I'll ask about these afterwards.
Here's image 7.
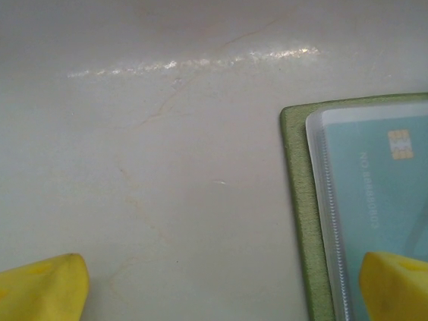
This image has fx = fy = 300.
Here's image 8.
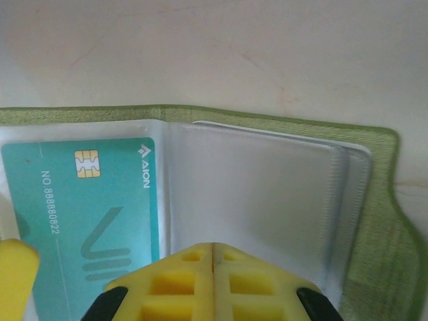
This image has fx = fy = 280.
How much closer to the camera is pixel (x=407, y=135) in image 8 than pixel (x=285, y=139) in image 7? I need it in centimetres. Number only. 4.0
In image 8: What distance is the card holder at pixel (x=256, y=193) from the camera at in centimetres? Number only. 10.9
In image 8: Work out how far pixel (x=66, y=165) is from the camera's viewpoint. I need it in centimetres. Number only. 11.1
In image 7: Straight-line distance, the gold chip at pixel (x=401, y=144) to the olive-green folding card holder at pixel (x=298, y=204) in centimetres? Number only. 4.4
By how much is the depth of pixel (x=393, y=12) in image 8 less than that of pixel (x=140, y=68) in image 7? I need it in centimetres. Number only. 4.8
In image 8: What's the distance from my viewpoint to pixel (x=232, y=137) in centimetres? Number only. 10.9
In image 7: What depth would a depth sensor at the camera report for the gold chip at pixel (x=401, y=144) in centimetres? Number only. 10.9
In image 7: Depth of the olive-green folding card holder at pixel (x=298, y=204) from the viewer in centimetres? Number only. 11.1
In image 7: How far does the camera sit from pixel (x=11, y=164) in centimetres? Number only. 11.1
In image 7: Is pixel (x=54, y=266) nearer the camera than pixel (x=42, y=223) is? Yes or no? Yes.
